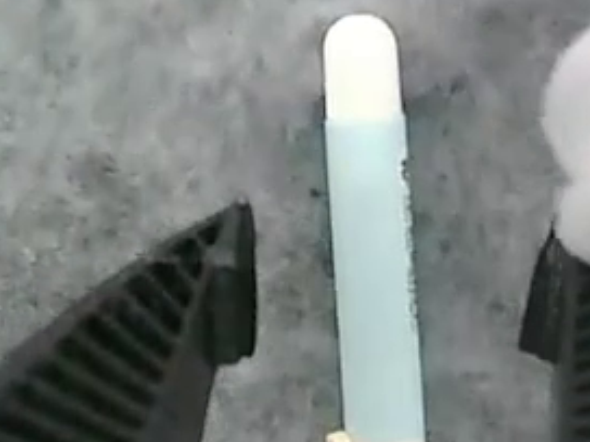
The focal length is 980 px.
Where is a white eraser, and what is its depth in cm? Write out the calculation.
Pixel: (358, 44)
Edge pixels: (362, 16), (362, 120)
Size in the image = 120 - 16 = 104 px
Real size ~ 1.6 cm
Depth = focal length * real size / size in the image = 980 * 1.6 / 104 = 15.1 cm
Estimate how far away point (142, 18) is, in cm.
15.0
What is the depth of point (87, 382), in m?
0.099
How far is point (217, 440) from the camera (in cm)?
15.2
